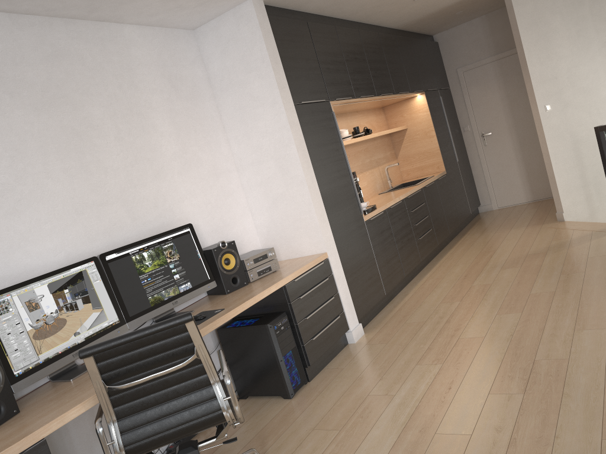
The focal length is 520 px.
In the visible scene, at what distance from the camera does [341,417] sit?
2.99 metres

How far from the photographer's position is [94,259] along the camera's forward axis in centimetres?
293

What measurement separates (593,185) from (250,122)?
163 inches

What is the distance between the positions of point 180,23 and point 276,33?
0.71 metres

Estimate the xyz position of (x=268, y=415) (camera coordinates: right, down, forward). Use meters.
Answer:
(-0.22, 1.19, 3.29)

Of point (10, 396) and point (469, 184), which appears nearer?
point (10, 396)

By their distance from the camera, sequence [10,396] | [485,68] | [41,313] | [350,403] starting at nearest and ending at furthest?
[10,396]
[41,313]
[350,403]
[485,68]

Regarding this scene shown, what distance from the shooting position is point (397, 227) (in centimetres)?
520

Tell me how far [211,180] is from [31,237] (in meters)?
1.49

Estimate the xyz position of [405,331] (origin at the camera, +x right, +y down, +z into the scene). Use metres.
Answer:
(0.78, 0.80, 4.00)

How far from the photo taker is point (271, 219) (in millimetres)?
4215

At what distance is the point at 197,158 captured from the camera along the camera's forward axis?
154 inches

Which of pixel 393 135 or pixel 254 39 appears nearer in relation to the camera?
pixel 254 39

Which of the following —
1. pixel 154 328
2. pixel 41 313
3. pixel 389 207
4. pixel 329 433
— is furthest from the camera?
pixel 389 207

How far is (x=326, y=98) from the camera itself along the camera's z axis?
177 inches

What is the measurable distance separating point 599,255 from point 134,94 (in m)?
3.90

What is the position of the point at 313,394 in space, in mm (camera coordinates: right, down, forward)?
(67, 1087, 3400)

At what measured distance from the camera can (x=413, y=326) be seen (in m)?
4.06

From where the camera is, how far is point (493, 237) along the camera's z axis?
6129 millimetres

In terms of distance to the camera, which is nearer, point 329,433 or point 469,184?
point 329,433

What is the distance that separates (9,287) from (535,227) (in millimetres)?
5383

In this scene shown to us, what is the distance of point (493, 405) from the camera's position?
2.65m

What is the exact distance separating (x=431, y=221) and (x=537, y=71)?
198 centimetres
